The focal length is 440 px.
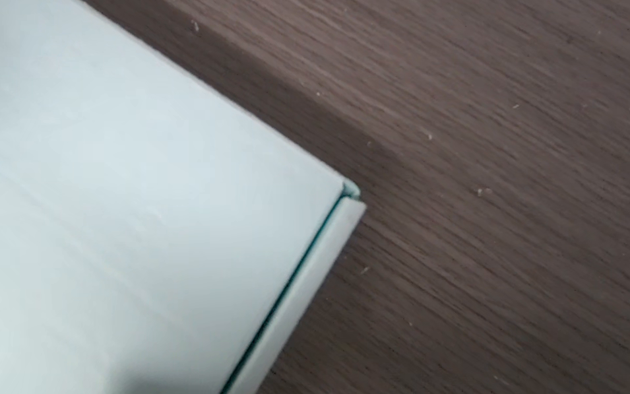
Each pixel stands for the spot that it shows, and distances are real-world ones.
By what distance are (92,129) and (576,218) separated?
15.6 cm

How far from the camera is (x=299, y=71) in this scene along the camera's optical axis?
0.16m

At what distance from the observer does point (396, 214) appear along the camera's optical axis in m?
0.16

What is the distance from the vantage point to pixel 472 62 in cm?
16.5

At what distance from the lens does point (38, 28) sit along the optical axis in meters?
0.12

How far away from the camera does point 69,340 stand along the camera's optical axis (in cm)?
10.5

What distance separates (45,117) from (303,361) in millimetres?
105

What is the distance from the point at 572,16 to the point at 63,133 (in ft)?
0.58

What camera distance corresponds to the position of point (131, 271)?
0.356 ft

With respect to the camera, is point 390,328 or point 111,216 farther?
point 390,328

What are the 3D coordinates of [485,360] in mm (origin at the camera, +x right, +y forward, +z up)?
(53, 151, -49)

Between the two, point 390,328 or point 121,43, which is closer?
point 121,43

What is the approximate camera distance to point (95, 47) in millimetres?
117

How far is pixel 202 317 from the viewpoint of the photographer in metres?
0.11

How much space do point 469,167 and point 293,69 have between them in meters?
0.07

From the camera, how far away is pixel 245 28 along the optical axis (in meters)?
0.16

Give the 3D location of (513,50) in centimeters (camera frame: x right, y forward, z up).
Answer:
(7.0, 16.7, 4.9)

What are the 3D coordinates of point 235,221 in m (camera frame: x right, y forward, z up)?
(-0.021, 0.112, -0.006)

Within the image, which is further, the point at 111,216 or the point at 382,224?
the point at 382,224

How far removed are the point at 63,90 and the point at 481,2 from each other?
5.74 inches

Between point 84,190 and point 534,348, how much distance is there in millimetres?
144
